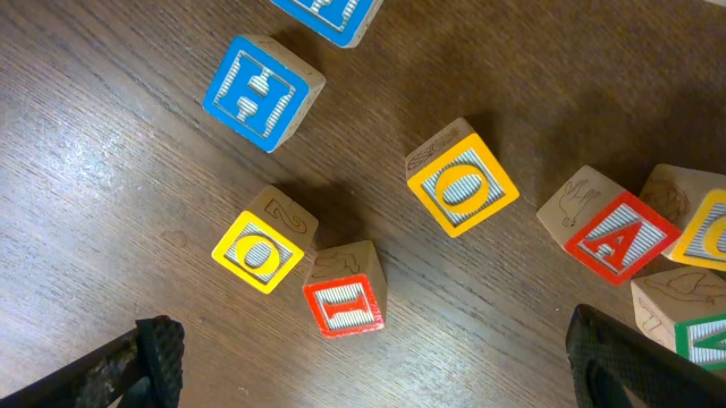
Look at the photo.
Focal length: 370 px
Should a helper move the yellow-faced cube at (459, 183) left or right, as seen here, to put it in line with the gripper?
left
right or left: where does the yellow-faced cube at (459, 183) have to go to get to the red-faced cube at (344, 288)?
left
Ignoring horizontal offset, is the red-faced cube at (344, 288) down or up from the yellow-faced cube at (459, 183) in the frame?
down
